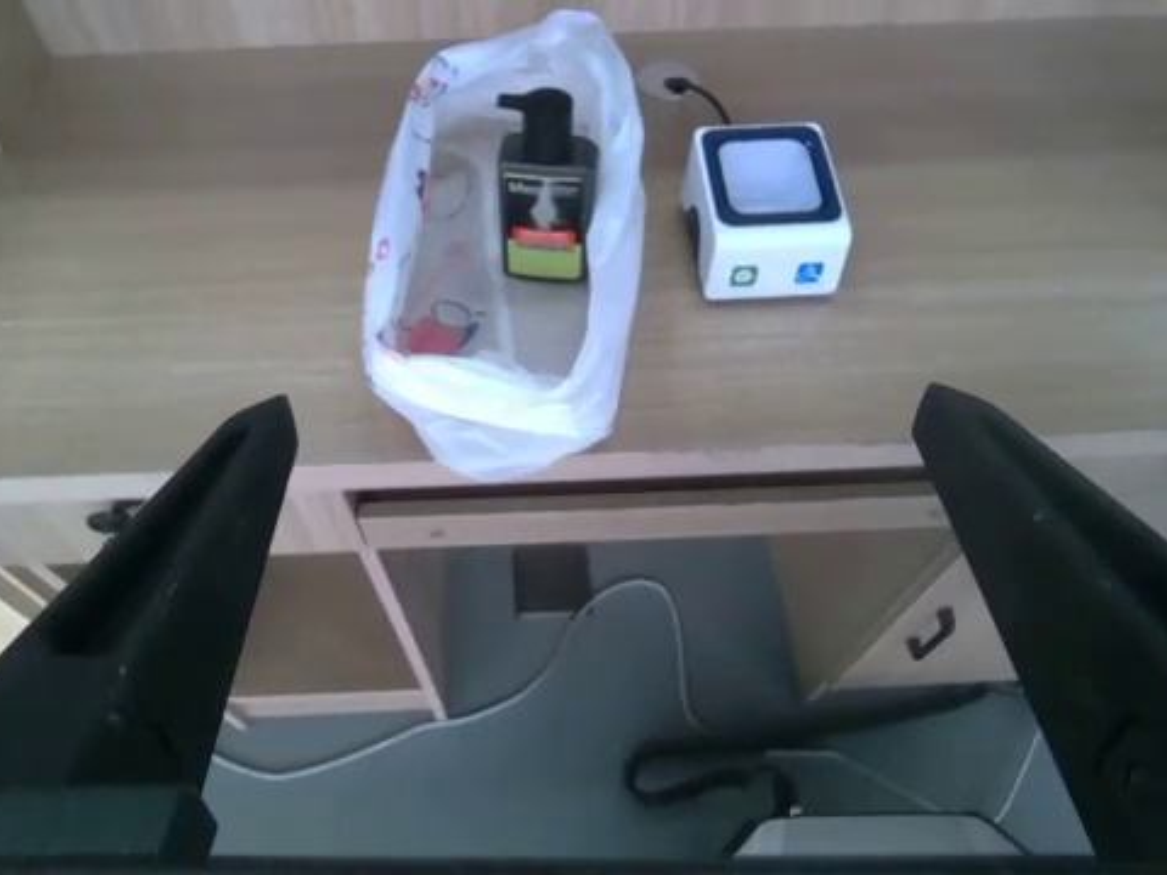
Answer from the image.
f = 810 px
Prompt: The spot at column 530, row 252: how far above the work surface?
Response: It's 0.030 m up.

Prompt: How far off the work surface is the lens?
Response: The camera is at 0.418 m.

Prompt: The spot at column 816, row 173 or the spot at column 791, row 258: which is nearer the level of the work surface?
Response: It's the spot at column 791, row 258.

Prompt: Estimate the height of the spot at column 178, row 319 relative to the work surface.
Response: It's 0.000 m up.

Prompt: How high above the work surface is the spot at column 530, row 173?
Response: Its height is 0.094 m.

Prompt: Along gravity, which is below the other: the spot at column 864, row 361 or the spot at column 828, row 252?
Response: The spot at column 864, row 361 is lower.

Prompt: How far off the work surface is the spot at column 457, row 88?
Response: Its height is 0.075 m.

